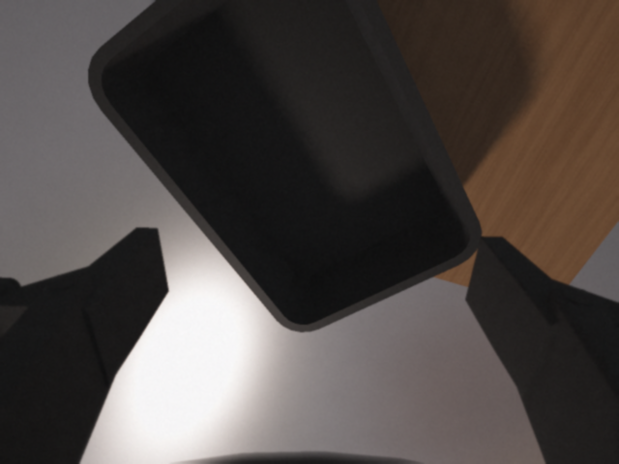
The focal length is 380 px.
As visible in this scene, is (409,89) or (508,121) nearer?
(409,89)

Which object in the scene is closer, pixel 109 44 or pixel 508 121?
pixel 109 44

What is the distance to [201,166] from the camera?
8.65 inches

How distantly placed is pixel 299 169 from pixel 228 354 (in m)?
0.174

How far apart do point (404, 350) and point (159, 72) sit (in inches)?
10.46

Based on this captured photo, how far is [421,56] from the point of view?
0.206 metres

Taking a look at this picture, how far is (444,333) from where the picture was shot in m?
0.298

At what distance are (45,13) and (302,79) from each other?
0.143 meters

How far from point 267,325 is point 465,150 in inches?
7.56

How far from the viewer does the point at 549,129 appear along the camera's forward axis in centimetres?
22.2

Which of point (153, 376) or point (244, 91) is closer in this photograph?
point (244, 91)

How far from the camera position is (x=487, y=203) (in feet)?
0.801

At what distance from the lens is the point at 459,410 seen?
33.8 cm

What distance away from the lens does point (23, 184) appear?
249 millimetres

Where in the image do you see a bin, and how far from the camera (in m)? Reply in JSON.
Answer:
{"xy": [291, 147], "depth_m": 0.228}

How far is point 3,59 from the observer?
0.214 m

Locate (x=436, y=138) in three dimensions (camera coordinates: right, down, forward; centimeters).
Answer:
(5.8, -4.3, 17.1)

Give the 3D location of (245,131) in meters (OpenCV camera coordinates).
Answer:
(-0.038, -0.060, 0.224)
